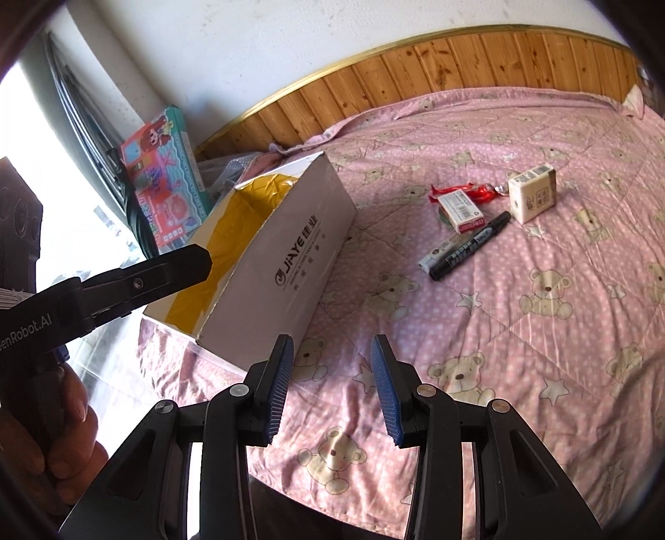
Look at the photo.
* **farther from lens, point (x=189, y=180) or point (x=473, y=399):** point (x=189, y=180)
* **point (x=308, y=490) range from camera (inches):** 7
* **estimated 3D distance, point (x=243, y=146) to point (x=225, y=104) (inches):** 7
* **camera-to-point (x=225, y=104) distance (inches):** 28
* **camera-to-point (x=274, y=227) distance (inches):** 11
